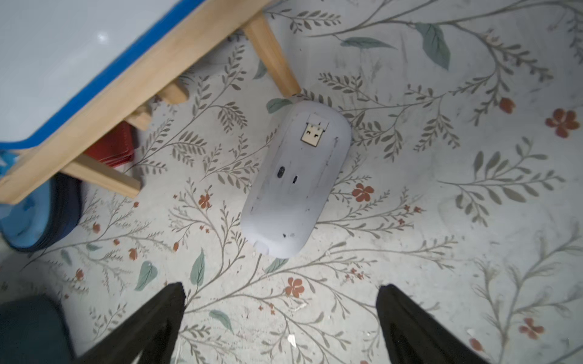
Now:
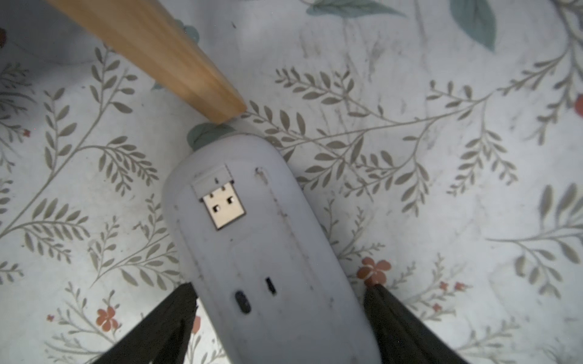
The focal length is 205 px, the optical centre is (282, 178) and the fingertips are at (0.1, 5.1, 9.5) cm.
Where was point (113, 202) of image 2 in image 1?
[221, 136]
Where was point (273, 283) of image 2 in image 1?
[297, 179]
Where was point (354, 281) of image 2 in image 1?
[350, 197]
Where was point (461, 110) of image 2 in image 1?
[425, 101]
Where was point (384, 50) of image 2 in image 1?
[382, 66]
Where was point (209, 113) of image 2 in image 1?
[284, 91]
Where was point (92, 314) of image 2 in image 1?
[197, 197]
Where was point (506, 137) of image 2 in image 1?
[453, 120]
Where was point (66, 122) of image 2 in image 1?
[206, 92]
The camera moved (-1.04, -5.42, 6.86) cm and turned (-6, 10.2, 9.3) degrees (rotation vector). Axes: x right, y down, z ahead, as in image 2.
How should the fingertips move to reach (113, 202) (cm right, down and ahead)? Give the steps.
In image 1: (221, 136)
Lens distortion: small
Corrected for the turn = (221, 136) rotated by (6, -10.2, -9.3) degrees = (168, 124)
Parallax in y = 124 - 202 = -78 px
Pixels from centre = 124 - 178 = -54 px
Depth = (focal length * move down - pixels from centre * move ahead) / parallax = (205 * (-5.42) - (-54) * 6.86) / (-78) = (-1111.1 - (-370.44)) / (-78) = -740.66 / (-78) = 9.5 cm
Right of the camera = (x - centre x) * depth / focal length = (113 - 282) * 9.5 / 205 = -7.8 cm
Down from the camera = (y - centre y) * depth / focal length = (202 - 178) * 9.5 / 205 = 1.1 cm
Offset = (right, down, depth) - fingertips = (-7.8, 1.1, 9.5) - (0.1, 5.1, 9.5) = (-7.9, -4.0, 0.0) cm
Between the fingers? no
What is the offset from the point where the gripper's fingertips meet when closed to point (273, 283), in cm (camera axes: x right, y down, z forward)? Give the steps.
In image 1: (297, 179)
Lens distortion: small
Corrected for the turn = (297, 179) rotated by (6, -10.2, -9.3) degrees = (259, 158)
Parallax in y = 158 - 283 = -125 px
Pixels from centre = 158 - 178 = -20 px
Depth = (focal length * move down - pixels from centre * move ahead) / parallax = (205 * (-5.42) - (-20) * 6.86) / (-125) = (-1111.1 - (-137.2)) / (-125) = -973.9 / (-125) = 7.8 cm
Right of the camera: about -0.3 cm
Down from the camera: about 3.7 cm
Offset = (right, down, depth) - fingertips = (-0.3, 3.7, 7.8) - (0.1, 5.1, 9.5) = (-0.4, -1.4, -1.7) cm
Between the fingers? no
